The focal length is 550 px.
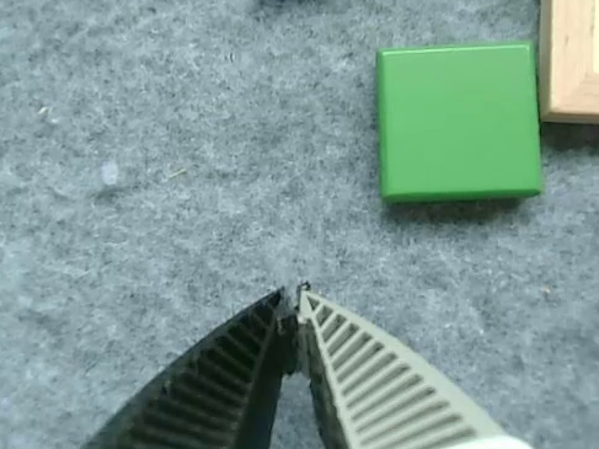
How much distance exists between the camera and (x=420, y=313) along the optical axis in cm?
13.1

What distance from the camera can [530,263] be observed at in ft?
0.42

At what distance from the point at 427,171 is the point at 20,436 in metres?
0.12

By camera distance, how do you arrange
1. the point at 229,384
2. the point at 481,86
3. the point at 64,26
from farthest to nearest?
the point at 64,26 → the point at 481,86 → the point at 229,384

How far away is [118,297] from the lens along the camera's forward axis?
0.459 ft

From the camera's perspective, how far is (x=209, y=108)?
14.0 centimetres

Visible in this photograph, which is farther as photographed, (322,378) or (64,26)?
(64,26)

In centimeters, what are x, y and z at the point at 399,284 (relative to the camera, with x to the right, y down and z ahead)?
(2.4, 1.4, 13.2)

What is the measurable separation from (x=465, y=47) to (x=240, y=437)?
9.4 centimetres

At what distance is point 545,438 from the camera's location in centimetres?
12.6

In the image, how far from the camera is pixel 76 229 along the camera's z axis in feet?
0.47

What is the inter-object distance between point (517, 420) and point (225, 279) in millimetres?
76

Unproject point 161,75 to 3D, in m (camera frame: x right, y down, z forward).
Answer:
(-0.035, -0.037, 0.142)

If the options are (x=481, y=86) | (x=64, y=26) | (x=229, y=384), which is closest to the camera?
(x=229, y=384)

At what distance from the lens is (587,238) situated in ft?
0.42

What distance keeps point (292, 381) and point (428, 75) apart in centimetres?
7.8

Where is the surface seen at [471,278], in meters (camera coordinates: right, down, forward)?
(0.041, 0.013, 0.130)

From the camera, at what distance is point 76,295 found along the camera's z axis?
14.1cm

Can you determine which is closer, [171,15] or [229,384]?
[229,384]

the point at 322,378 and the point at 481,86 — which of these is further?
the point at 481,86

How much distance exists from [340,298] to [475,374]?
36 millimetres

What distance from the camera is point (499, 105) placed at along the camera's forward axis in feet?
0.40

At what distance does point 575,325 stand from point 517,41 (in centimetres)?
6.6
